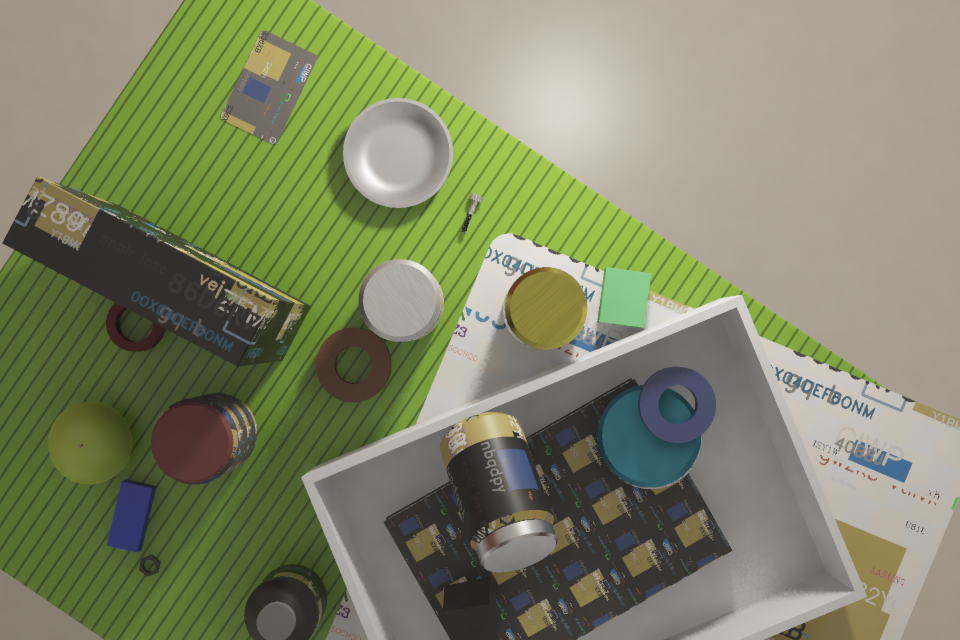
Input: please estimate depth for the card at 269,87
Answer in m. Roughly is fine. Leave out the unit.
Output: 1.5
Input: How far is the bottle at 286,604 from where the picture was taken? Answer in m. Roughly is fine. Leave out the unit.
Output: 1.4
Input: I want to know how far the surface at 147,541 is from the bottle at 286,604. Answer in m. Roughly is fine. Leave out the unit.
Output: 0.2
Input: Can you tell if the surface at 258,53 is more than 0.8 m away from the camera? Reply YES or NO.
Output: YES
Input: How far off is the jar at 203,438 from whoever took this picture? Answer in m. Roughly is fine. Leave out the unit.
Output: 1.4
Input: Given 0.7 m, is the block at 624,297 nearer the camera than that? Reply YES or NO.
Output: NO
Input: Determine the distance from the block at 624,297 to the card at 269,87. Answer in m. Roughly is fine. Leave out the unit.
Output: 0.4
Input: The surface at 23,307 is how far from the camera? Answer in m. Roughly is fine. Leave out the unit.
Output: 1.5
